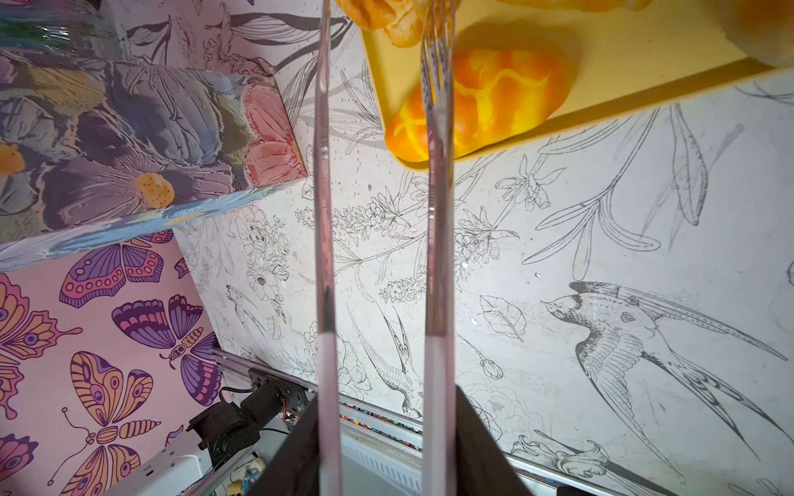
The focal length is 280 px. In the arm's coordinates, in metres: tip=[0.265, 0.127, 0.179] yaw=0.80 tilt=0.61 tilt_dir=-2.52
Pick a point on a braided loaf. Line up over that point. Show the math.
Braided loaf: at (481, 103)
Where the gripper would land: (511, 245)
Offset right in the picture ≈ -0.023 m
Offset up in the picture ≈ 0.096 m
Picture right, in the arm's axes = (cos(yaw), sin(yaw)) = (cos(0.80), sin(0.80)) = (0.697, 0.717)
Picture up, in the arm's axes = (-sin(yaw), cos(yaw)) = (-0.717, 0.697)
Move = offset right × picture right + offset up × picture up = -0.023 × (0.697, 0.717) + 0.096 × (-0.717, 0.697) = (-0.085, 0.050) m
Goal = tip + move = (0.265, 0.127) + (-0.085, 0.050) = (0.180, 0.177) m
Distance to move = √((-0.085)² + 0.050²) = 0.099 m
Lined up already (within 0.02 m)? 0.099 ≥ 0.02, so no
